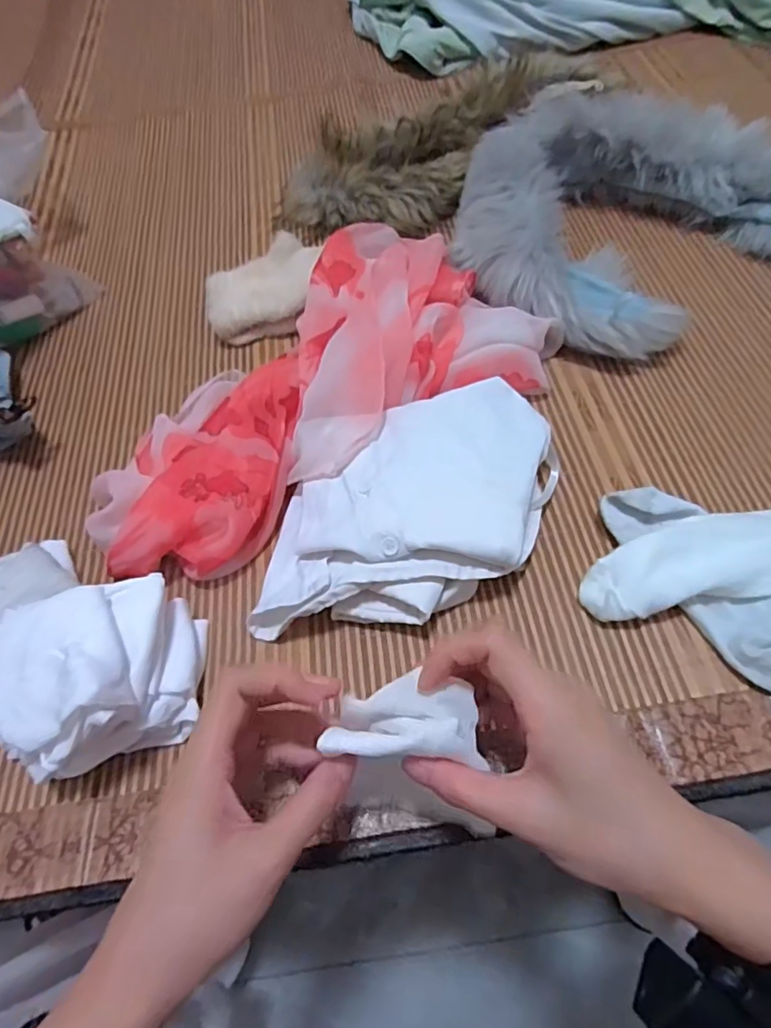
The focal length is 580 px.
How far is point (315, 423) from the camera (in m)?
0.444
